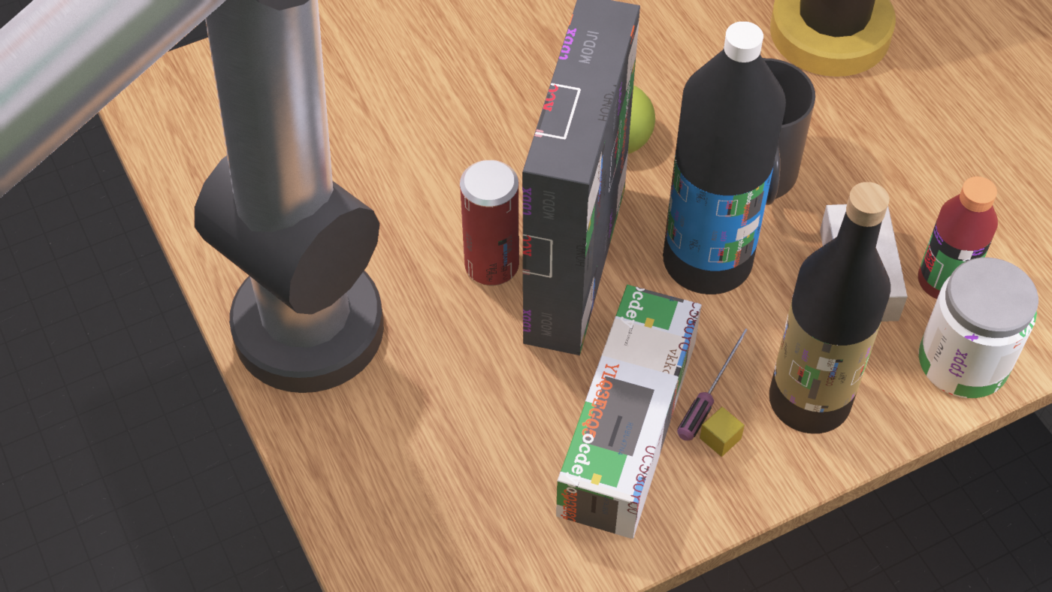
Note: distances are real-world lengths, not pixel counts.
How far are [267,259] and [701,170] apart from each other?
38.0 cm

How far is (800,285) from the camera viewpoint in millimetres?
1290

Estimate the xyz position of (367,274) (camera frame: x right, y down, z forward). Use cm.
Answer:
(-15.0, -2.0, 148.6)

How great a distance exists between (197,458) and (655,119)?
961 millimetres

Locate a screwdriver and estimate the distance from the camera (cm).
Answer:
(702, 404), 142.6 cm

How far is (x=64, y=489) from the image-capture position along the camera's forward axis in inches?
87.75

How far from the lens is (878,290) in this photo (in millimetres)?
1267

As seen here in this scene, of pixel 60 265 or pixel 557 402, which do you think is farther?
pixel 60 265

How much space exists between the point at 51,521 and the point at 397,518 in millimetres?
994

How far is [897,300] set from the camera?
57.69 inches

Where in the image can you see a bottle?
[833, 320]

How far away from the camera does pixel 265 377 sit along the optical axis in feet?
4.727

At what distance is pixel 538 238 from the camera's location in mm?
1336

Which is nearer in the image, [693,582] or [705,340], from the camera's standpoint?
[705,340]

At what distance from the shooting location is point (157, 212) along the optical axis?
156.8cm

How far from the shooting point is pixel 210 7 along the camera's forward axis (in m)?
1.065

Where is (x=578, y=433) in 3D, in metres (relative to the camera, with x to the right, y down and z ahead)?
(0.045, 0.118, 1.349)

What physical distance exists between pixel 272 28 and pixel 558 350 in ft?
1.575

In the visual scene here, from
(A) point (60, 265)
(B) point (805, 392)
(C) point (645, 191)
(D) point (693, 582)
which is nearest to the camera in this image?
(B) point (805, 392)
